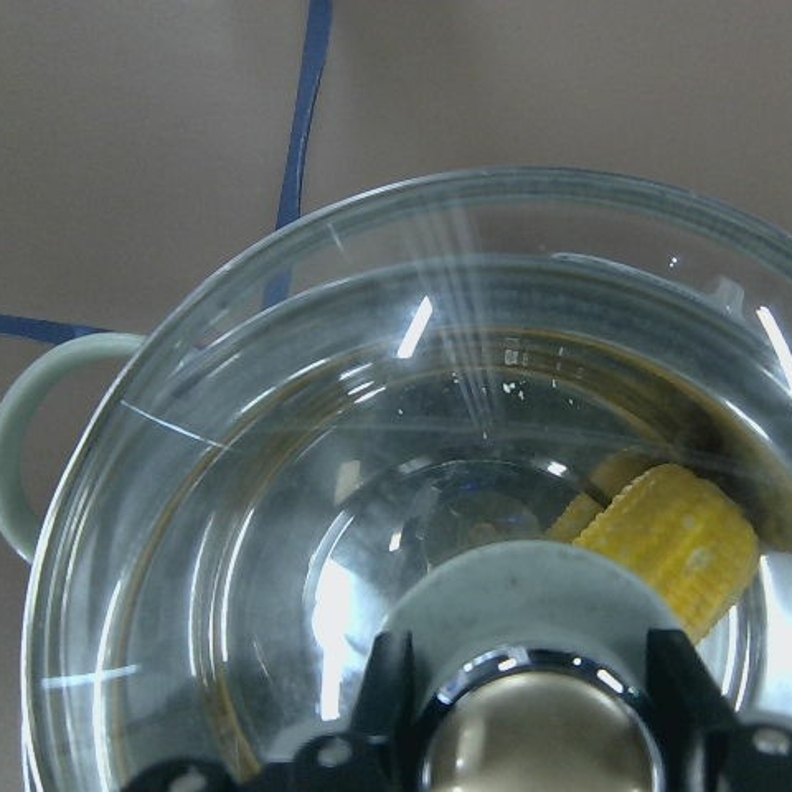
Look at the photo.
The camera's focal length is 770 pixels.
The end effector points straight at the pot handle at (14, 438) after shifting 0.136 m to the left and 0.041 m up.
To grasp the lid at (436, 381), the jaws have to slide left.
The distance from the fingertips to the corn at (667, 528) is 0.097 m.
The axial distance from the jaws to the lid at (436, 381) is 0.089 m.
Counting only the direction the gripper points, the pot handle at (14, 438) is ahead of the jaw tips by 0.052 m.
